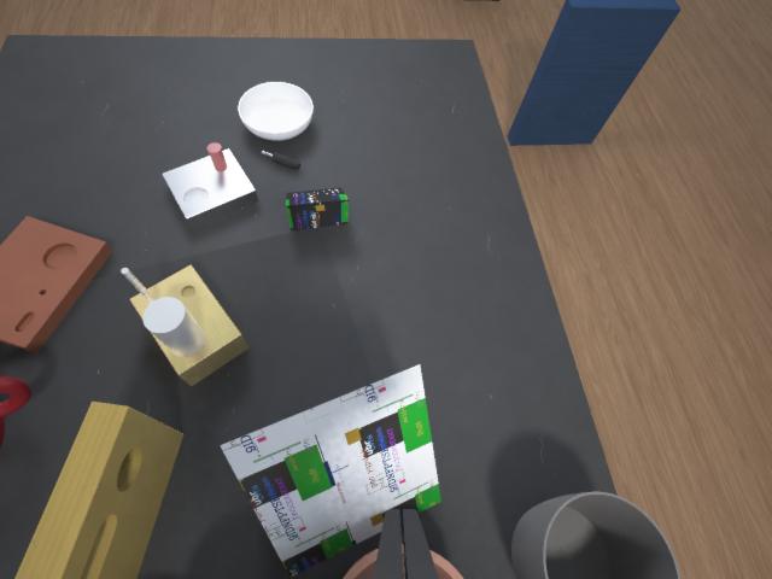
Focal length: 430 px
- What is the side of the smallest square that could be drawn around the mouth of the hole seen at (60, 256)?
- Approximately 2.6 cm.
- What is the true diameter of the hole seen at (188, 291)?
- Approximately 1.1 cm.
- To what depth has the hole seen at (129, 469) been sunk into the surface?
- Approximately 1.0 cm.
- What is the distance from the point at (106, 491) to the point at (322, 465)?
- Approximately 11.3 cm.
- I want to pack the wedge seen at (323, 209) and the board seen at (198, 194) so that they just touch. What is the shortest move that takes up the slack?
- Approximately 2.7 cm.
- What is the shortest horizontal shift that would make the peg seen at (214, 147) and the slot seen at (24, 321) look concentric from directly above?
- Approximately 20.4 cm.
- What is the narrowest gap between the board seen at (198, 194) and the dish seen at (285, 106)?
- Approximately 3.2 cm.
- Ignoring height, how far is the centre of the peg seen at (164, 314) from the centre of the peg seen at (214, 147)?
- Approximately 18.3 cm.
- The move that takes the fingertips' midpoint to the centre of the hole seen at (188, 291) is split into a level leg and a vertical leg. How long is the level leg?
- Approximately 21.1 cm.
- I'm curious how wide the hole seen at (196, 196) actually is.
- Approximately 2.2 cm.
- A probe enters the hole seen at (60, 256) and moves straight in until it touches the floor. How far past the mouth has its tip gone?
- Approximately 0.5 cm.
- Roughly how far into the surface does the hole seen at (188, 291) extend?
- Approximately 0.3 cm.
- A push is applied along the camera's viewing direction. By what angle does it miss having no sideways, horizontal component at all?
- Approximately 28°.
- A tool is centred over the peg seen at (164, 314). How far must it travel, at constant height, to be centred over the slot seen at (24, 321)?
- Approximately 13.2 cm.
